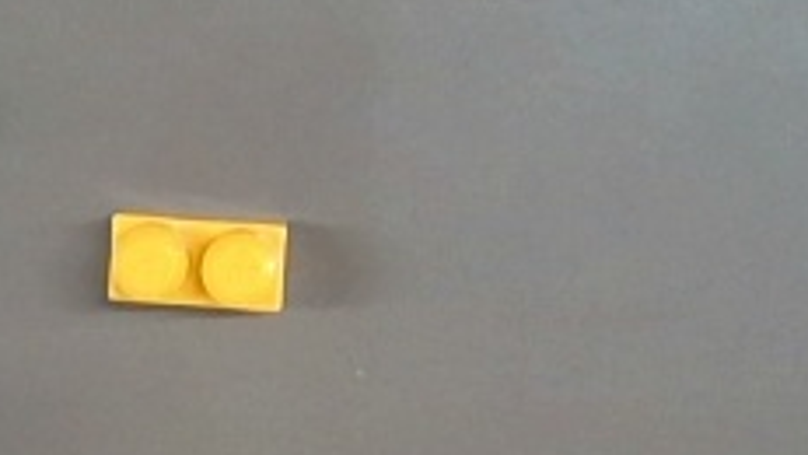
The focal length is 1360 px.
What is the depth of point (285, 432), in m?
0.53
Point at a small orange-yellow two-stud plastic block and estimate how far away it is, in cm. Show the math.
Position in the image: (166, 260)
Endpoints: (114, 258), (285, 268)
Size in the image = sqrt((285 - 114)^2 + (268 - 258)^2) = 171 px
Actual size: about 6.2 cm
Distance = focal length * actual size / size in the image = 1360 * 6.2 / 171 = 49.3 cm
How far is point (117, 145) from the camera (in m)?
0.51
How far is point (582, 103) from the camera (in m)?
0.51
